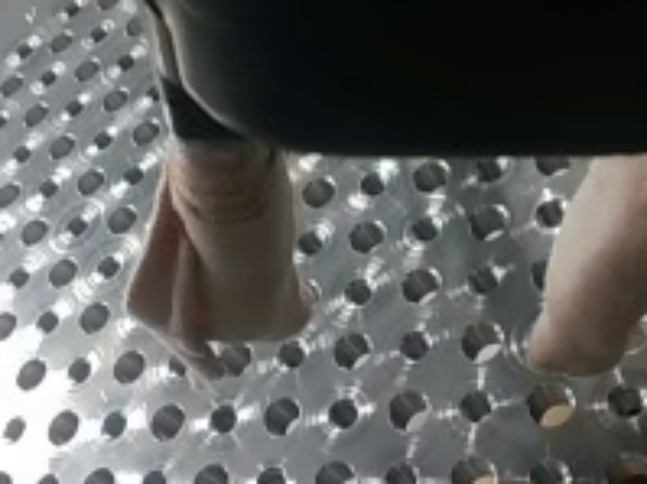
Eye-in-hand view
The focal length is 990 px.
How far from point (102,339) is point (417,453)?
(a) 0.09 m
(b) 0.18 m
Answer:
a
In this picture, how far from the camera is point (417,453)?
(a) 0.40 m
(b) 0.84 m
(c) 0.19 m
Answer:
c
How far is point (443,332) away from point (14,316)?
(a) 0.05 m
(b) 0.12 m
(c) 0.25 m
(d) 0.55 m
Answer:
b
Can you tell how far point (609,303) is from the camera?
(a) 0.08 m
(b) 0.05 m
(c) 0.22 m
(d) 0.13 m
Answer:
d
